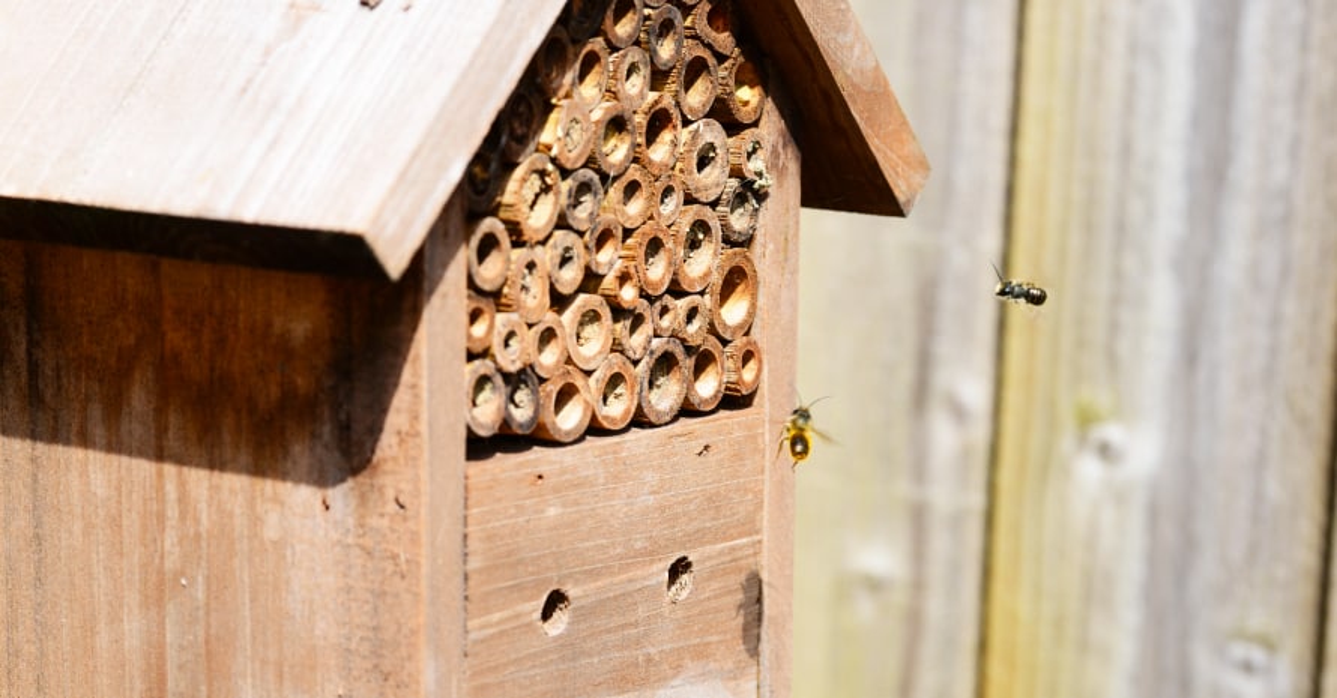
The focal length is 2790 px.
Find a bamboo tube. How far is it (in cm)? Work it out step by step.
Location: (733, 294)
Edge pixels: (729, 339), (738, 248)
Size in pixels = √((738 - 729)² + (339 - 248)²) = 91 px
Real size ≈ 1.7 cm
Depth = focal length × real size / size in pixels = 2790 × 1.7 / 91 = 52.1 cm
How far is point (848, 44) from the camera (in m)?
0.510
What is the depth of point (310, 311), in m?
0.445
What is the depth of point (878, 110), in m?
0.521
